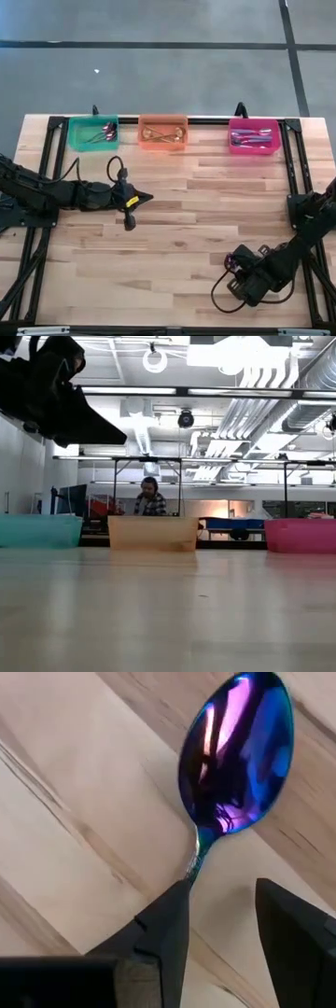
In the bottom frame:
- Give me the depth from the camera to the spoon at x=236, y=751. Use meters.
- 0.093 meters
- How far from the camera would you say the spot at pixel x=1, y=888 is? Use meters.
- 0.133 meters
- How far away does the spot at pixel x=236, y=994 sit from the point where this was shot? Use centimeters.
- 11.8 centimeters
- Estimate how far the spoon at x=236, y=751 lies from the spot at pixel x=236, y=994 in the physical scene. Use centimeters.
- 9.3 centimeters
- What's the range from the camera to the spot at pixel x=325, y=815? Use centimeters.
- 10.0 centimeters
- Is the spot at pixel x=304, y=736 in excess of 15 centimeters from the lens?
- no
